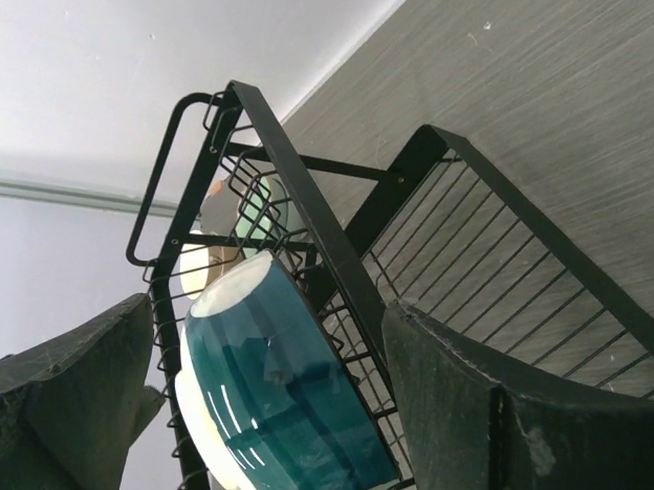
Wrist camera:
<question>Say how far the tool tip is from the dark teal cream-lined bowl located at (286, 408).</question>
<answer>Approx. 3.5 cm.</answer>
